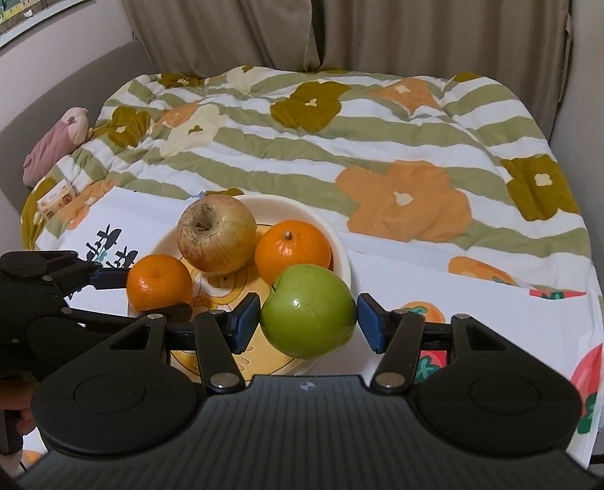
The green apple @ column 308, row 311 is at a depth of 5 inches.
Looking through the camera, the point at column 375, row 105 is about 27 inches away.
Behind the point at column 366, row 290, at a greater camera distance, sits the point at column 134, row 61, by 36 inches.
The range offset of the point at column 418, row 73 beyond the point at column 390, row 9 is 7 inches.
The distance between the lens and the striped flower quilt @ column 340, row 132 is 27 inches.
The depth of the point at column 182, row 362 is 8 inches.
